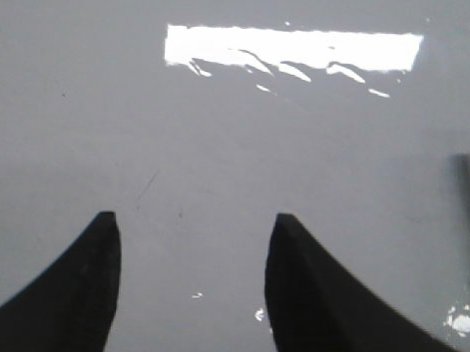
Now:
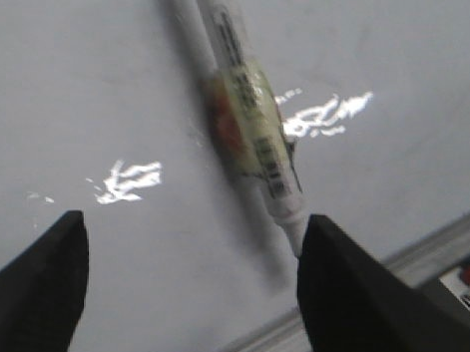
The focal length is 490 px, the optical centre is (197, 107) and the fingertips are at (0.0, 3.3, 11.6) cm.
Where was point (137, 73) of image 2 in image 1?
[432, 218]
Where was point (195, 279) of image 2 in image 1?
out of view
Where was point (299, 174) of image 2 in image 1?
out of view
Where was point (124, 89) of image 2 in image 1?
[420, 228]
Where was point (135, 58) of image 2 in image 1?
[432, 206]
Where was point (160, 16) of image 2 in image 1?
[456, 177]
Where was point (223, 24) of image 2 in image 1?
out of view
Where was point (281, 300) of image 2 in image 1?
out of view
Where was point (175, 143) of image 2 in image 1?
[456, 287]
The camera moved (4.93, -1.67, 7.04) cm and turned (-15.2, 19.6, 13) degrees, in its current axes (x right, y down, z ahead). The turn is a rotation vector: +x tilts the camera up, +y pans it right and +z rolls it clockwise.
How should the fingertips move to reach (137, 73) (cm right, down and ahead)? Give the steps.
In image 1: (432, 218)
Lens distortion: small
Without the rotation = (432, 218) rotated by (15.2, -19.6, -13) degrees = (250, 50)
Shift in x = 250 - 137 = 113 px
Pixels from centre = 250 - 197 = 53 px
Depth = (focal length · move right - pixels from centre · move ahead) / shift = (490 · 4.93 - 53 · 7.04) / 113 = (2415.7 - 373.12) / 113 = 2042.58 / 113 = 18.1 cm
Right of the camera = (x - centre x) · depth / focal length = (137 - 197) · 18.1 / 490 = -2.2 cm
Down from the camera = (y - centre y) · depth / focal length = (73 - 107) · 18.1 / 490 = -1.3 cm
From the fingertips = (right, down, depth) - fingertips = (-2.2, -1.3, 18.1) - (0.0, 3.3, 11.6) = (-2.2, -4.6, 6.5) cm
Would closing now pinch that exact spot? no
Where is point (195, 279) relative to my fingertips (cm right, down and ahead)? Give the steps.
In image 1: out of view, so can't triangulate
Depth by eye ≈ 19.0 cm
Right of the camera = (x - centre x) · depth / focal length = (195 - 197) · 19.0 / 490 = -0.1 cm
Down from the camera = (y - centre y) · depth / focal length = (279 - 107) · 19.0 / 490 = 6.7 cm
From the fingertips = (right, down, depth) - fingertips = (-0.1, 6.7, 19.0) - (0.0, 3.3, 11.6) = (-0.1, 3.4, 7.4) cm
Would closing now pinch that exact spot? no
